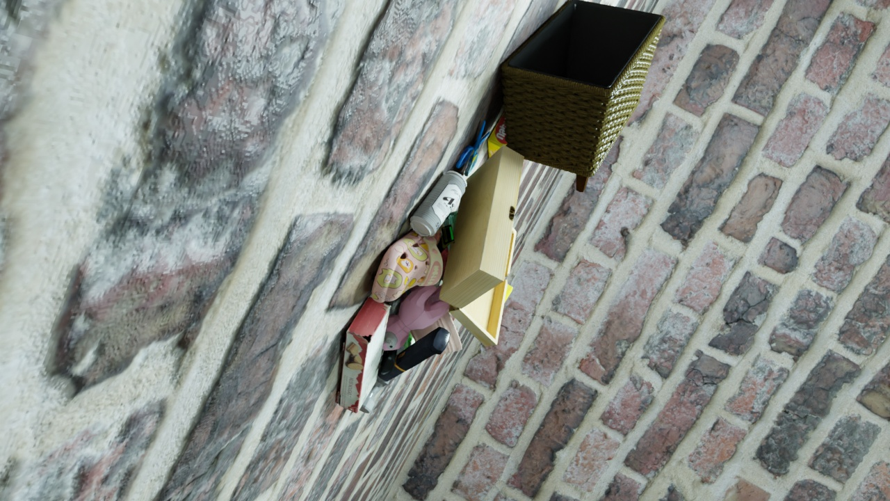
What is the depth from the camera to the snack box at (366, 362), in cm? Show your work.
Edge pixels: (371, 298), (350, 410)
True size across the line of sight ≈ 18.7 cm
Size in pixels = sqrt((371 - 350)^2 + (410 - 298)^2) = 114 px
Focal length ≈ 640 px
Distance from the camera = focal length * true size / size in pixels = 640 * 18.7 / 114 = 105.0 cm
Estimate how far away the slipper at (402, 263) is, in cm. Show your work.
Edge pixels: (371, 287), (442, 258)
True size across the line of sight ≈ 11.7 cm
Size in pixels = sqrt((442 - 371)^2 + (287 - 258)^2) = 77 px
Distance from the camera = focal length * true size / size in pixels = 640 * 11.7 / 77 = 97.2 cm
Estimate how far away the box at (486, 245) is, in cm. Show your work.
Edge pixels: (505, 145), (469, 330)
True size across the line of sight ≈ 31.6 cm
Size in pixels = sqrt((505 - 469)^2 + (330 - 145)^2) = 188 px
Distance from the camera = focal length * true size / size in pixels = 640 * 31.6 / 188 = 107.6 cm
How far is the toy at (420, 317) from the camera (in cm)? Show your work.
Edge pixels: (383, 350), (448, 303)
True size across the line of sight ≈ 13.9 cm
Size in pixels = sqrt((448 - 383)^2 + (350 - 303)^2) = 80 px
Distance from the camera = focal length * true size / size in pixels = 640 * 13.9 / 80 = 111.2 cm
